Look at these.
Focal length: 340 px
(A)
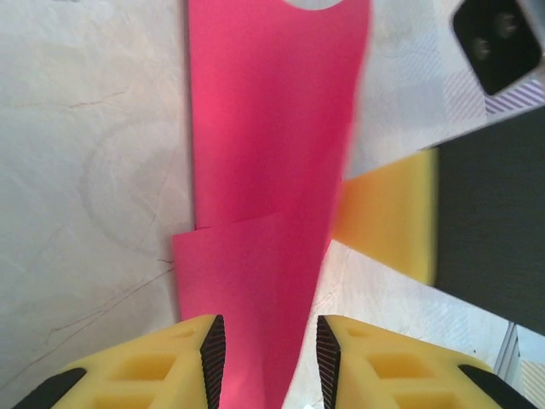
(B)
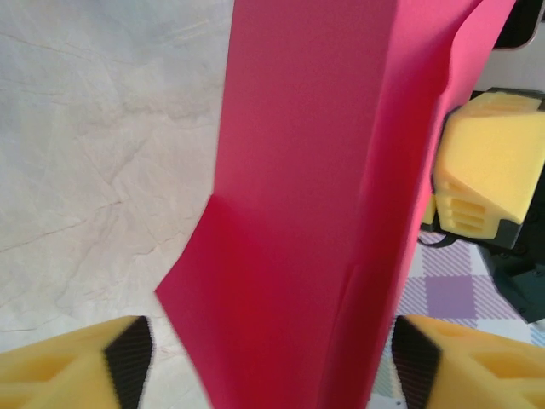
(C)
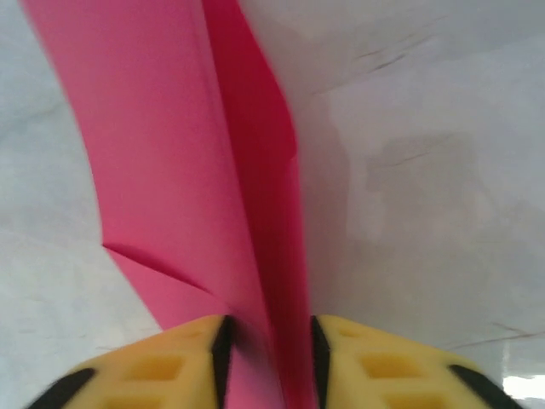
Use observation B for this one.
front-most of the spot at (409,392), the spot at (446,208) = the spot at (409,392)
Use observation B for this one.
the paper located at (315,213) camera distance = 3.5 in
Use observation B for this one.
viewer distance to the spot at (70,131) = 9.1 in
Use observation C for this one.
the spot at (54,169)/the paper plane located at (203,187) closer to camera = the paper plane located at (203,187)
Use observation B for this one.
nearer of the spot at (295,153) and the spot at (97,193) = the spot at (295,153)
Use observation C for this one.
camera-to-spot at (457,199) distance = 3.5 in
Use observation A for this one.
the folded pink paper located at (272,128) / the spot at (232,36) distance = 1.5 in
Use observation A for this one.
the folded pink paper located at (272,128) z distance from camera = 5.3 in
